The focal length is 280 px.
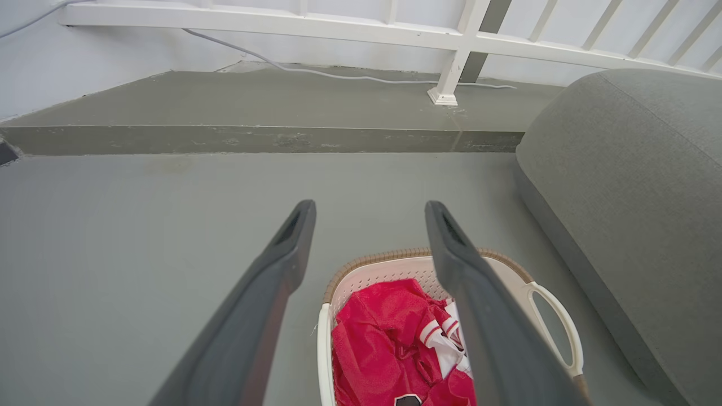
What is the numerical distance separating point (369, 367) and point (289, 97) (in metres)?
0.623

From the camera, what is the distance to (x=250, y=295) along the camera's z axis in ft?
0.231

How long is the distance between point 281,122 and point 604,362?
76.5cm

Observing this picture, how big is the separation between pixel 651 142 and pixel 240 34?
2.929ft

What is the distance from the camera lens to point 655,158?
36.1 cm

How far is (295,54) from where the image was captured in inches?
33.98

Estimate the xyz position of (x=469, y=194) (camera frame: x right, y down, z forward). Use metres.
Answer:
(0.262, 0.001, 0.661)

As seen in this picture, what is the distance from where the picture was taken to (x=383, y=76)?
34.18 inches

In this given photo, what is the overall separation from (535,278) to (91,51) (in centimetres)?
103.6

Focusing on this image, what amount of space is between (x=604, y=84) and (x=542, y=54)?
0.357 metres

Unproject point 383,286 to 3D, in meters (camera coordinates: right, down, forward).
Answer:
(0.035, 0.131, 0.394)

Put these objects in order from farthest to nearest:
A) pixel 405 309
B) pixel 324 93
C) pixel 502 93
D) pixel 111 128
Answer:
pixel 502 93, pixel 324 93, pixel 111 128, pixel 405 309

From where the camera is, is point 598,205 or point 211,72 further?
point 211,72

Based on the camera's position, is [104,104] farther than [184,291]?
Yes

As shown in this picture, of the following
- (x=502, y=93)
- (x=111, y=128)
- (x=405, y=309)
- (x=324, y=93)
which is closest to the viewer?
(x=405, y=309)

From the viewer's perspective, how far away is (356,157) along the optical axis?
0.695 metres

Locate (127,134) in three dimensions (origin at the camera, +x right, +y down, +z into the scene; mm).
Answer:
(-490, -126, 567)

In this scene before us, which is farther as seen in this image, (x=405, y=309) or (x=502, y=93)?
(x=502, y=93)

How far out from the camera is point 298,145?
660mm

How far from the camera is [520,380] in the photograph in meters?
0.054

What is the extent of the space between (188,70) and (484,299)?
35.80 inches

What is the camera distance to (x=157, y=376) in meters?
0.355

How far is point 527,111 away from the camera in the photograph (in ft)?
2.759
